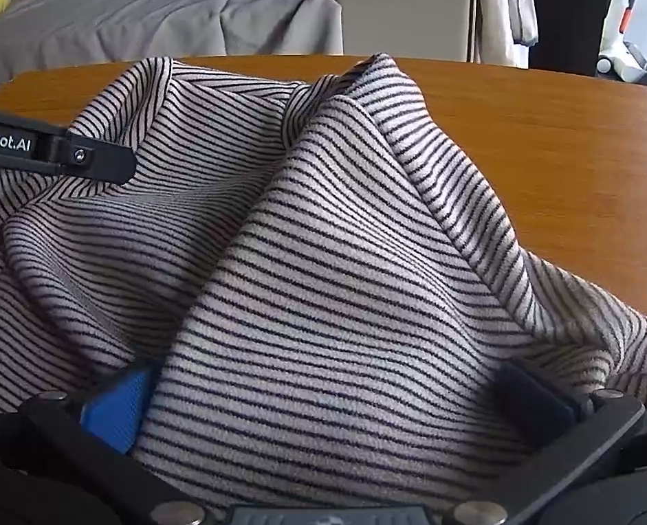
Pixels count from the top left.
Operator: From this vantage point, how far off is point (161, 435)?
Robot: 11.4 cm
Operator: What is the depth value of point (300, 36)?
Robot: 78.3 cm
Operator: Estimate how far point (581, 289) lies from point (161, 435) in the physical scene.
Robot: 13.5 cm
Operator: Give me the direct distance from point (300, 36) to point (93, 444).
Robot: 81.4 cm
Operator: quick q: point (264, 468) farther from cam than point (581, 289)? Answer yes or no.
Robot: no
